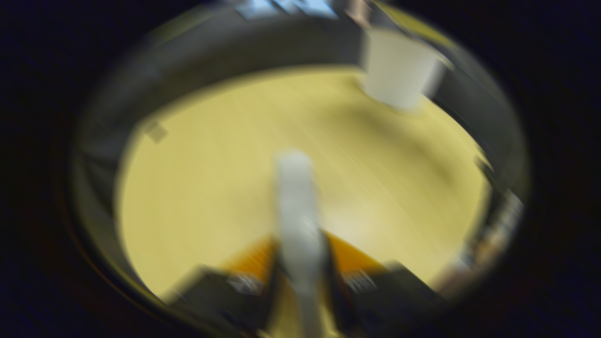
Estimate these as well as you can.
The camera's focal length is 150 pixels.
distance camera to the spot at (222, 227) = 169 millimeters
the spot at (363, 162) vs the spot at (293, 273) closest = the spot at (293, 273)
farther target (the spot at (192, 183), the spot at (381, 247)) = the spot at (192, 183)
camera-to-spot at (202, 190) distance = 198 millimeters
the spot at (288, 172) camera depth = 141 millimeters
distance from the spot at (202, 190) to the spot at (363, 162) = 260 millimeters
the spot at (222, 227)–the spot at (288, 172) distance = 129 millimeters
